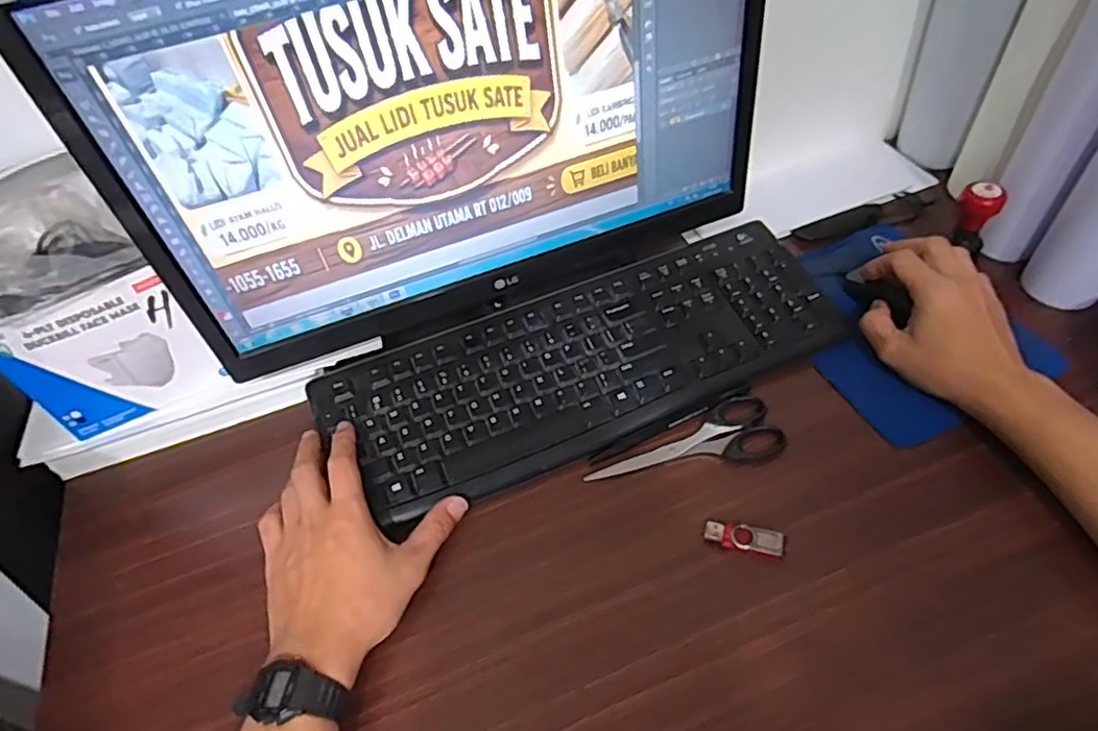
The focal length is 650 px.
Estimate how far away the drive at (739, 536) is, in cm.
44.7
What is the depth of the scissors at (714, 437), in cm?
50.3
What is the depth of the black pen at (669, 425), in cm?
51.4
